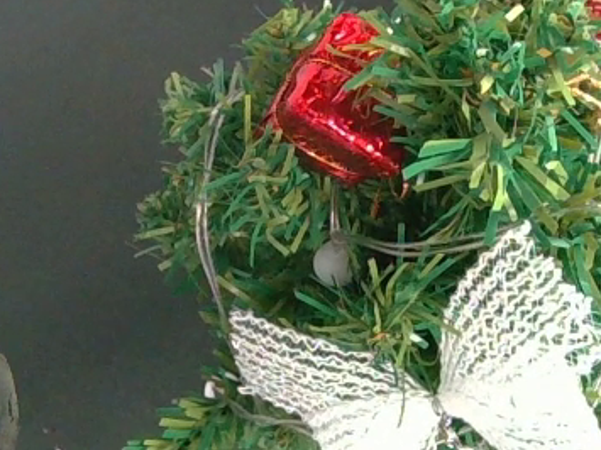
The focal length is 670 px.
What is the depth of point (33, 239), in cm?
40.2
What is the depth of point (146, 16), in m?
0.491
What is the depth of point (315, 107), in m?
0.171
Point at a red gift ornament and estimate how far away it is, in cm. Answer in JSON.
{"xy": [332, 124], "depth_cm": 17.1}
